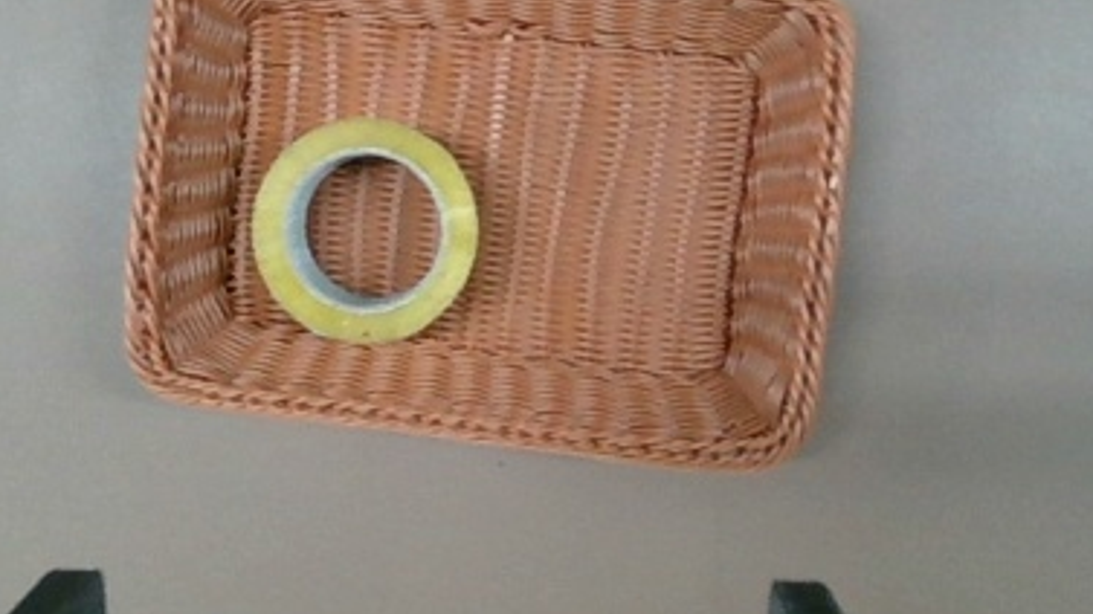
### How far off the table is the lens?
It's 61.4 centimetres up.

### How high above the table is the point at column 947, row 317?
Its height is 0.0 centimetres.

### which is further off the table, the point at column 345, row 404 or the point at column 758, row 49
It's the point at column 345, row 404.

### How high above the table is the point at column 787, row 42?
Its height is 3.8 centimetres.

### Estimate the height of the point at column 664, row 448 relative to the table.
Its height is 5.5 centimetres.

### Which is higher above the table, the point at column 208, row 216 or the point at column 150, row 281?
The point at column 150, row 281 is higher.

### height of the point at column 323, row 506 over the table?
Its height is 0.0 centimetres.

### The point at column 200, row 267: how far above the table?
It's 1.7 centimetres up.

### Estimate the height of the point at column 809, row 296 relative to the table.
Its height is 6.1 centimetres.

